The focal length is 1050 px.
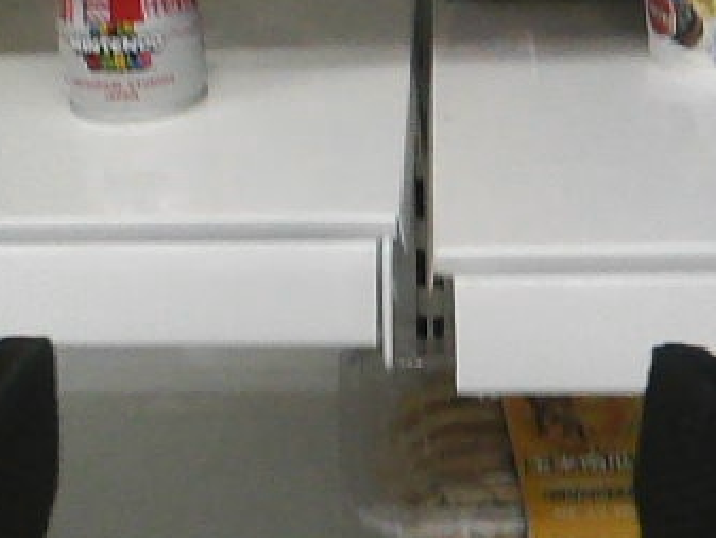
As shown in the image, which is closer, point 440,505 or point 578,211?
point 578,211

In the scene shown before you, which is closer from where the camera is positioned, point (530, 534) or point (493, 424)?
point (530, 534)

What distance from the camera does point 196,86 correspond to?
0.386 meters

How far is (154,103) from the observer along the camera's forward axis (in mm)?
374

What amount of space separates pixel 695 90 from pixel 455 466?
240 mm

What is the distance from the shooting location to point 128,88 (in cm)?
36.8

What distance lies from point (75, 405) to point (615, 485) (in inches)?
15.83

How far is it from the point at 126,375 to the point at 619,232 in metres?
0.540

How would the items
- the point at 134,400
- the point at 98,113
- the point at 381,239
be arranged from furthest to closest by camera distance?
the point at 134,400
the point at 98,113
the point at 381,239

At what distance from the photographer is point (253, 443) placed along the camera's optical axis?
70.3cm

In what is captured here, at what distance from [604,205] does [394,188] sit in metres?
0.062

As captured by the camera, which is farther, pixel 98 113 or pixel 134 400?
pixel 134 400

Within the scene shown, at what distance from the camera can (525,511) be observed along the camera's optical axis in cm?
49.9

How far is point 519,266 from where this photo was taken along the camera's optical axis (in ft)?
0.887

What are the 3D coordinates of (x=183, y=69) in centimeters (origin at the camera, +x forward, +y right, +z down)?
(37.7, -6.4, -7.3)

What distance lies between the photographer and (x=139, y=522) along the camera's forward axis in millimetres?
644

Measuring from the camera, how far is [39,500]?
113mm

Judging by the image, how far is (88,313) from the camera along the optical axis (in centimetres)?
30.2

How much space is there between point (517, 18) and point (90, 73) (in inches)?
7.99

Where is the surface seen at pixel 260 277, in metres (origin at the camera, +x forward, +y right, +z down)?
(0.294, -0.027, 0.002)

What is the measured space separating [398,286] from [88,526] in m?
0.412

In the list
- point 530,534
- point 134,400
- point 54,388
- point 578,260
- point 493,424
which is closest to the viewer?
point 54,388

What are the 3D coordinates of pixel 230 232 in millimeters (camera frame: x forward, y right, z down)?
(299, -36, -10)
